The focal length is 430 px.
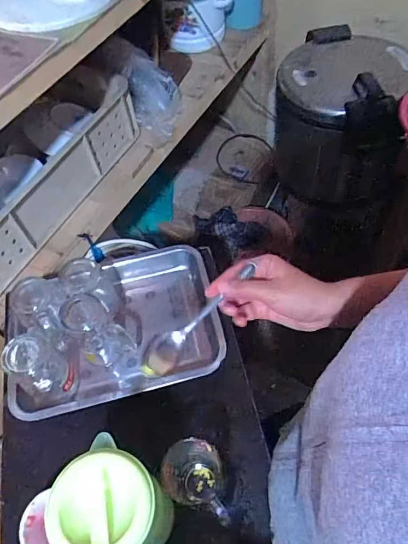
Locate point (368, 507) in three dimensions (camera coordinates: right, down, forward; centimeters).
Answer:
(9.8, 14.0, 24.9)

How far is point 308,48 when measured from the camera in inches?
50.41

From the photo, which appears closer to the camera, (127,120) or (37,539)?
(37,539)

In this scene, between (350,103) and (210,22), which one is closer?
(350,103)

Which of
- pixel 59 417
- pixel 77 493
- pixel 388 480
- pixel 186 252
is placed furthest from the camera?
pixel 186 252

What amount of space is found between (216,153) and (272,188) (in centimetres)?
33.6

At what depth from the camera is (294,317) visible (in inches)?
17.47

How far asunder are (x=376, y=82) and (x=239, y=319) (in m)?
0.948

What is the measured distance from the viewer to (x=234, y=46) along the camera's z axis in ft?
4.374

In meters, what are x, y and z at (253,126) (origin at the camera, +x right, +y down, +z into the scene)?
(0.206, -0.603, 1.804)

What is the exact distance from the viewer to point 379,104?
1.090 metres

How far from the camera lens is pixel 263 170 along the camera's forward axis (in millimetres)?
1701

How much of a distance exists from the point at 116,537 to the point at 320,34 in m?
1.392

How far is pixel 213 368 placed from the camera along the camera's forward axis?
0.661 meters

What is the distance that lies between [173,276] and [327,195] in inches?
29.24

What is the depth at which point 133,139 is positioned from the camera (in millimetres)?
1059

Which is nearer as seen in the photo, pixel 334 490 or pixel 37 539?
pixel 334 490

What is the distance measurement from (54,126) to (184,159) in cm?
88.5

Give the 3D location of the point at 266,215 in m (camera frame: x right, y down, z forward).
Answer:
(0.211, -0.190, 1.461)

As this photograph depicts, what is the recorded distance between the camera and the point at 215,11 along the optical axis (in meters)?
1.254

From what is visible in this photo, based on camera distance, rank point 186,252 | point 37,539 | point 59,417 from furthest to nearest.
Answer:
1. point 186,252
2. point 59,417
3. point 37,539

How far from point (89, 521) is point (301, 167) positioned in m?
1.117

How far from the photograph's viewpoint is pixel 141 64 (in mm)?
1117
